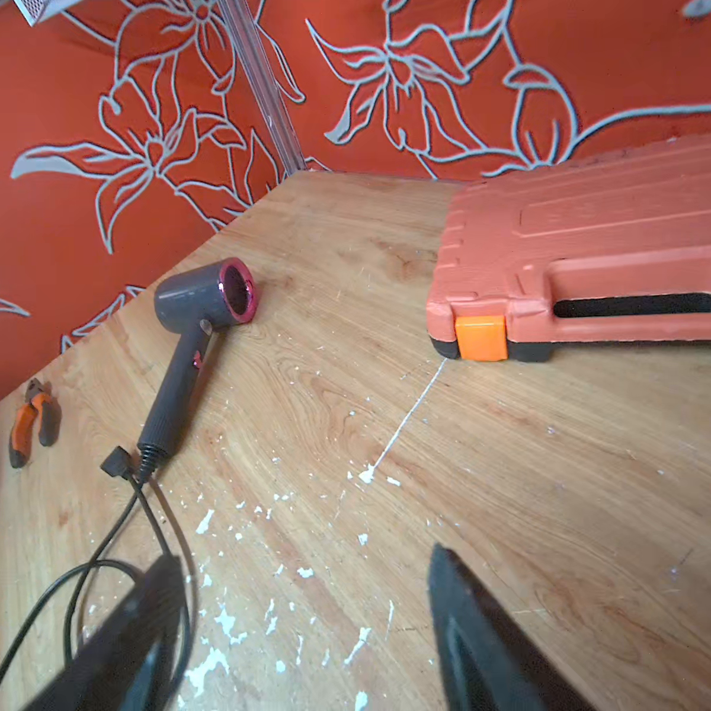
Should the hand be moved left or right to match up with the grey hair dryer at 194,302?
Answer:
left
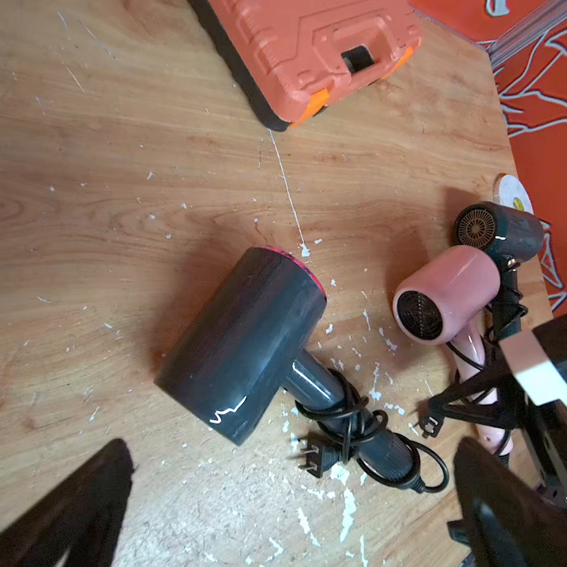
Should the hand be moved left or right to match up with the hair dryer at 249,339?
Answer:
left
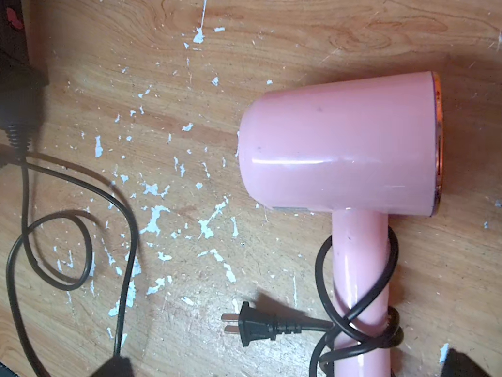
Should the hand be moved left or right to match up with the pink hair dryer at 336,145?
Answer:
right
